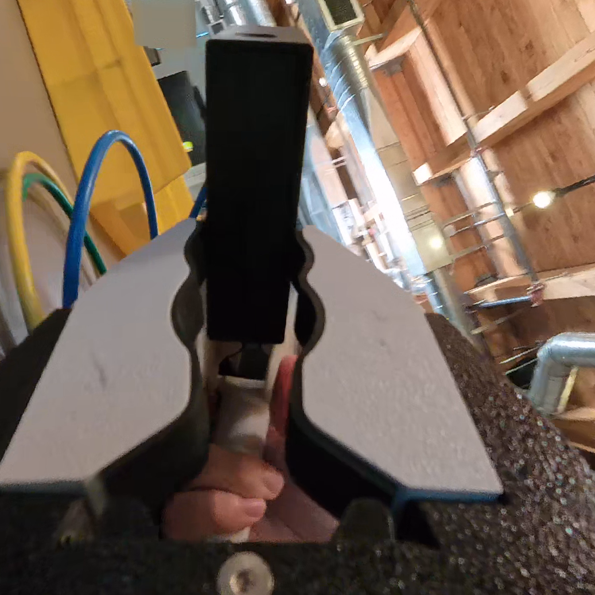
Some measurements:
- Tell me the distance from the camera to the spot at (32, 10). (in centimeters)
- around 42.9 centimetres
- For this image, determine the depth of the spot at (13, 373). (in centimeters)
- around 7.5 centimetres
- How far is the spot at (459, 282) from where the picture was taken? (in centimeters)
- around 472.3 centimetres
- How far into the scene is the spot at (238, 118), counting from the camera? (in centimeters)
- around 10.5 centimetres
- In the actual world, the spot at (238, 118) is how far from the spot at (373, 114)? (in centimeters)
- around 427.6 centimetres
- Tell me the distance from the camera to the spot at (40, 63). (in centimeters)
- around 42.0 centimetres
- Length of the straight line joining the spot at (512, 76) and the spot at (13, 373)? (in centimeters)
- around 412.1 centimetres
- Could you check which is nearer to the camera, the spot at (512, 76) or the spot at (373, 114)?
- the spot at (512, 76)
